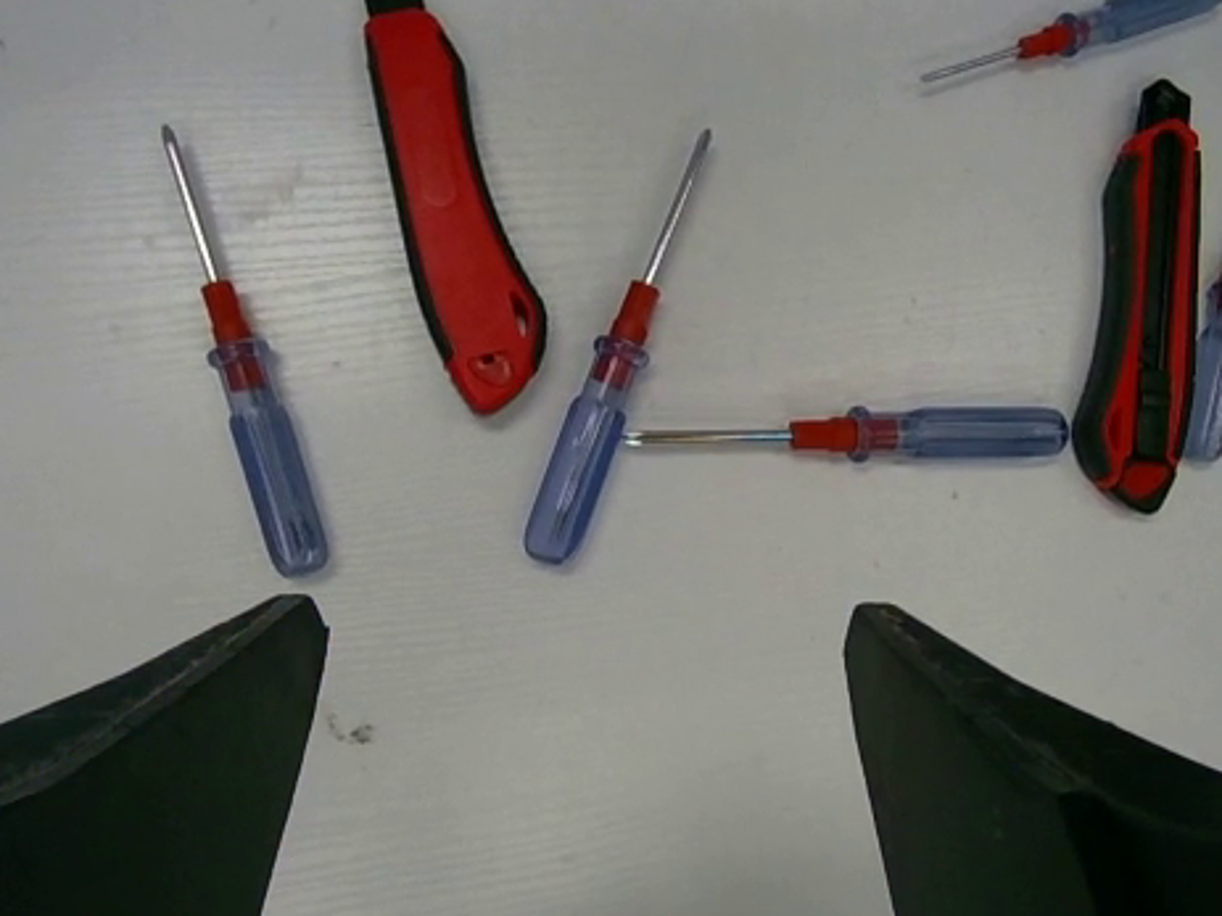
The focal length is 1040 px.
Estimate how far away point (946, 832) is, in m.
0.10
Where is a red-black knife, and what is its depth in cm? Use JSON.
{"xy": [1138, 291], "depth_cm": 37.6}
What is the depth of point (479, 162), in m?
0.35
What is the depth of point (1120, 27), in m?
0.38
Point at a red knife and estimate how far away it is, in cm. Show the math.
Location: (450, 225)
Endpoints: (397, 205), (484, 175)
Span in the image = sqrt((484 - 397)^2 + (205 - 175)^2) = 92 px
Real span ≈ 3.1 cm
Depth = focal length * real span / span in the image = 1040 * 3.1 / 92 = 35.0 cm
